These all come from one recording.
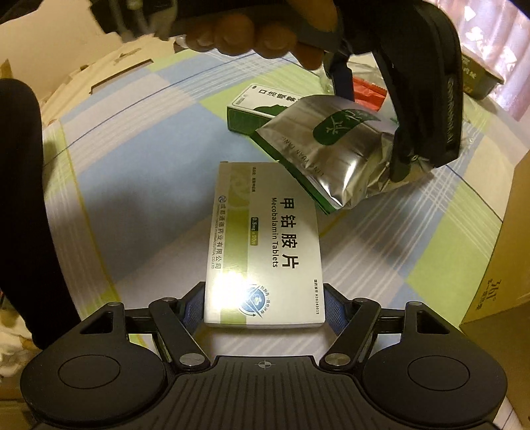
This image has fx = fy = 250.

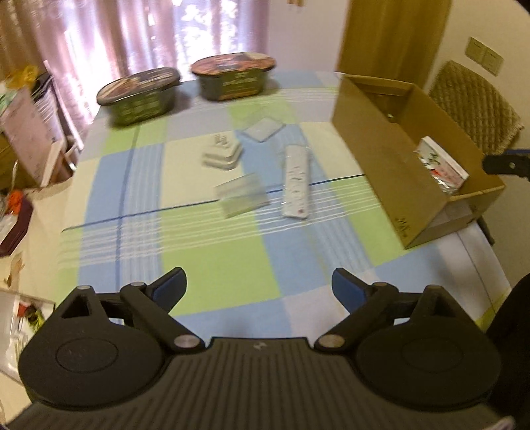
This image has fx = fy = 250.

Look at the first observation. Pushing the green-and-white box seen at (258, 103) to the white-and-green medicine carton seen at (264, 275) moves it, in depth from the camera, closer
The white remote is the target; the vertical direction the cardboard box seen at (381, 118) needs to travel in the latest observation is down.
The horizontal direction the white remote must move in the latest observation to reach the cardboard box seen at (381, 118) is right.
